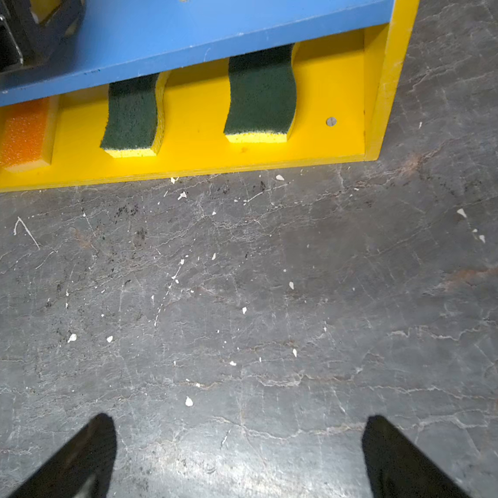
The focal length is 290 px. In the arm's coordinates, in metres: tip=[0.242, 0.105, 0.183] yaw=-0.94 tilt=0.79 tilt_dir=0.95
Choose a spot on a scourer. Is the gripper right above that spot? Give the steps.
Scourer: at (133, 138)
Where the gripper would land: (297, 376)
Offset right in the picture ~ -0.164 m
Offset up in the picture ~ 0.236 m
Picture right, in the arm's axes = (cos(yaw), sin(yaw)) = (cos(-0.94), sin(-0.94)) = (0.590, -0.808)
Picture up, in the arm's axes = (-sin(yaw), cos(yaw)) = (0.808, 0.590)
Move = offset right * picture right + offset up * picture up = -0.164 * (0.590, -0.808) + 0.236 * (0.808, 0.590) = (0.094, 0.272) m
New position = tip + move = (0.242, 0.105) + (0.094, 0.272) = (0.336, 0.377) m
Length of the move = sqrt(0.094**2 + 0.272**2) = 0.288 m
Lined up (within 0.02 m)? 0.288 >= 0.02, so no
